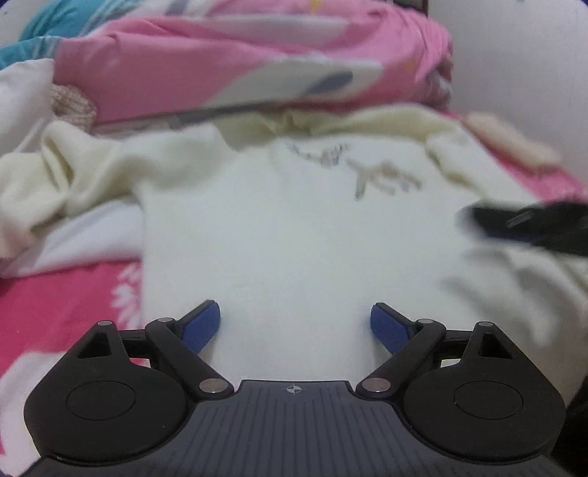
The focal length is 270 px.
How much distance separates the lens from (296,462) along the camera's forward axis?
4.0cm

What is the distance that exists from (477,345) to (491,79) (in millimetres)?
1814

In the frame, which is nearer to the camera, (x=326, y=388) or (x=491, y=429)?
(x=491, y=429)

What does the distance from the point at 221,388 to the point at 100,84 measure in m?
0.434

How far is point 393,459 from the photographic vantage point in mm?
39

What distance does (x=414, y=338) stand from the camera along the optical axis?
0.086 m

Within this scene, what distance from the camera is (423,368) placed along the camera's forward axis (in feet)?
0.241

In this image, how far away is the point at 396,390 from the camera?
0.198 ft

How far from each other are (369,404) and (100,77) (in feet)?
1.511

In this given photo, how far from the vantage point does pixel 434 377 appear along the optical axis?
62mm

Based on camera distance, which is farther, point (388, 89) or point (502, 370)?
point (388, 89)

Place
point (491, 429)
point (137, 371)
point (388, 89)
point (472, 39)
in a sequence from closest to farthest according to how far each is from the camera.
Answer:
point (491, 429)
point (137, 371)
point (388, 89)
point (472, 39)

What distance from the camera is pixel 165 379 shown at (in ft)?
0.200

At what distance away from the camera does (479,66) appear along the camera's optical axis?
44.94 inches

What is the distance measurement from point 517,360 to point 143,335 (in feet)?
0.418

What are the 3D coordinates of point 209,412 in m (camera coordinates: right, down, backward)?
(-0.020, 0.038, -0.053)

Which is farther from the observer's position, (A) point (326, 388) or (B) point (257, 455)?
(A) point (326, 388)

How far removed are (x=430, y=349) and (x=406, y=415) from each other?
1.32 inches

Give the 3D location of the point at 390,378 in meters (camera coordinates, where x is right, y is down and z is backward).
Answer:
(0.026, 0.036, -0.065)

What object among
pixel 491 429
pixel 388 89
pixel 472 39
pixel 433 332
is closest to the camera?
pixel 491 429

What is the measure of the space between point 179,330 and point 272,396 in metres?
0.060

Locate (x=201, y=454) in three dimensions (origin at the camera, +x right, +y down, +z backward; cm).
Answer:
(-1.8, 4.1, -4.0)

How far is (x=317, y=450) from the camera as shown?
4.3cm
